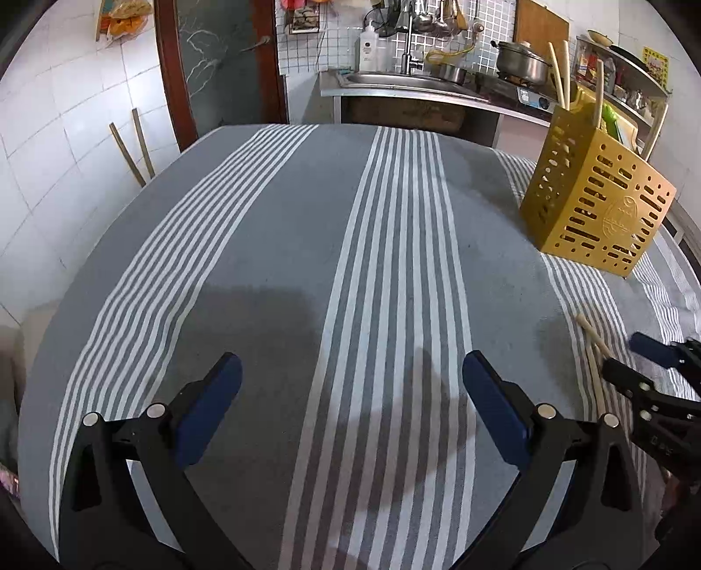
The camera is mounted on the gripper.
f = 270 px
Operator: Depth-wise, which is further back, the surface at (143, 158) or the surface at (409, 198)?
Robot: the surface at (143, 158)
Operator: does the camera sit more than 0.6m from the surface at (179, 112)
True or false?
Robot: true
Operator: Which object has the greater depth, the surface at (350, 349) or the surface at (155, 201)?
Robot: the surface at (155, 201)
Operator: The surface at (210, 222) or the surface at (502, 400): which one is farther away from the camera?
Robot: the surface at (210, 222)
Operator: how far away is the surface at (179, 112) from the surface at (409, 198)
Robot: around 1.489m
Operator: How far is the surface at (502, 400) located from the surface at (210, 222)?
Robot: around 0.236m
